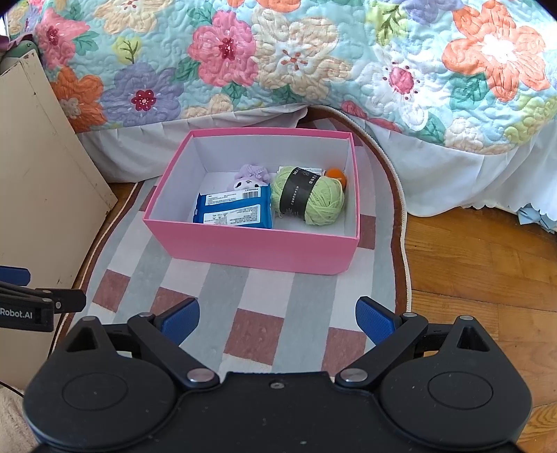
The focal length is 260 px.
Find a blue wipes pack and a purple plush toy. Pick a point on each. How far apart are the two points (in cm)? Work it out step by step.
Blue wipes pack: at (248, 206), depth ≈ 38.1 cm
Purple plush toy: at (250, 176), depth ≈ 44.6 cm
Gap in the image plane ≈ 6.3 cm
Depth gap = 44.6 − 38.1 = 6.5 cm
Total distance = √(gap in the image plane² + depth gap²) = √(6.3² + 6.5²) = 9.1 cm
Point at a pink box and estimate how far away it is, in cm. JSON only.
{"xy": [208, 159], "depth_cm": 47.9}
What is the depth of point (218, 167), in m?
0.49
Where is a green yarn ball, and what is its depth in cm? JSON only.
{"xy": [326, 202], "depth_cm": 36.8}
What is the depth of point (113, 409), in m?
0.04
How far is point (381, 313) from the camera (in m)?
0.10
